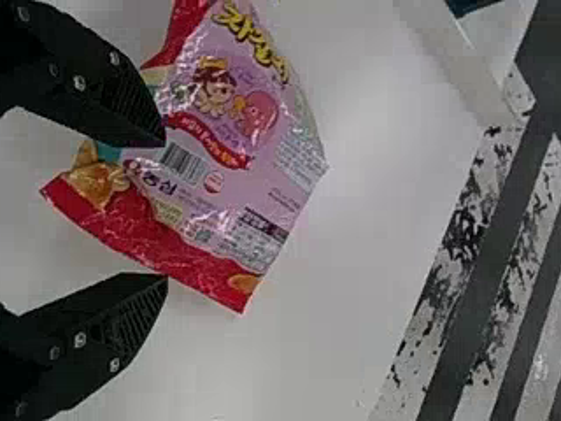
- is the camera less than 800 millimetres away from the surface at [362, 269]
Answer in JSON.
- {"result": true}
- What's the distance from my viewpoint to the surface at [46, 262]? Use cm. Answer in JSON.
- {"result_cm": 27.1}
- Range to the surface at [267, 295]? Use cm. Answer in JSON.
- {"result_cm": 37.3}
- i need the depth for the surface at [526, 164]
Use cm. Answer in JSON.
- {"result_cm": 215.1}
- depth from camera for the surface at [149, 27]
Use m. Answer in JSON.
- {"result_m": 0.300}
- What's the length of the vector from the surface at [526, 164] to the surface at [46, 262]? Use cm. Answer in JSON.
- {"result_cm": 248.5}
